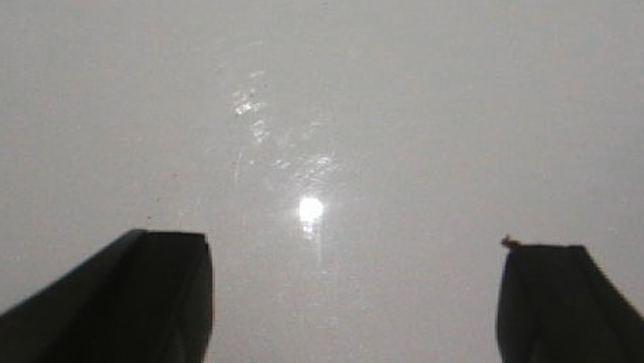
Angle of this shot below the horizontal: 58 deg
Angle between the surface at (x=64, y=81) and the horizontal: 0 deg
